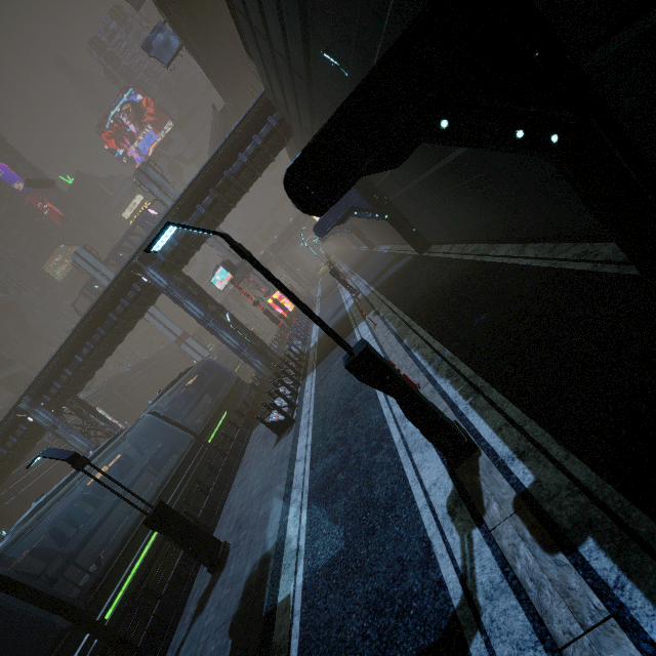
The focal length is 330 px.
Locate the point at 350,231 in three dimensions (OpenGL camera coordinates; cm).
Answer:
(225, 989, -3350)

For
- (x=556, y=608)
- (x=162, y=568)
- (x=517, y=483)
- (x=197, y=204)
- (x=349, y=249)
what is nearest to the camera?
(x=556, y=608)

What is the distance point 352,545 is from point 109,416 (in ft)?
158

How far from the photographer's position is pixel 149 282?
21.5 meters

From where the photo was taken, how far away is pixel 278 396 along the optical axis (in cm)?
1443

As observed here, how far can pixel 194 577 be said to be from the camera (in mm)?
9969

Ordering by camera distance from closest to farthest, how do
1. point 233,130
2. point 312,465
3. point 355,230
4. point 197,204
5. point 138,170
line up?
point 312,465
point 233,130
point 197,204
point 355,230
point 138,170

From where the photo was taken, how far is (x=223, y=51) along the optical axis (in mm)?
31359

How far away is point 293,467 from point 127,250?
50693mm

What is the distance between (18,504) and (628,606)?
141 feet

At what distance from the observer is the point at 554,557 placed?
11.2 ft

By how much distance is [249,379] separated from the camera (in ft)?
141

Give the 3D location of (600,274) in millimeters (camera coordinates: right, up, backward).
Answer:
(4874, 964, -5875)

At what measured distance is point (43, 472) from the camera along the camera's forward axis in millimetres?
33094

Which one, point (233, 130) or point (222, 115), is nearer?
point (233, 130)

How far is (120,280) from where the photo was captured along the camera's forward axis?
69.2 ft

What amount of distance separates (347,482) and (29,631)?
29.7 ft

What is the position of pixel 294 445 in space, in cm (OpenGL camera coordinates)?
(-117, -411, -1150)

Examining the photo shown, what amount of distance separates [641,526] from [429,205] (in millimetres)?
11836

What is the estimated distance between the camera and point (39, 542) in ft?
48.2

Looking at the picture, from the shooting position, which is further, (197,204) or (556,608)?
(197,204)

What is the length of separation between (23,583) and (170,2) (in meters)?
33.6
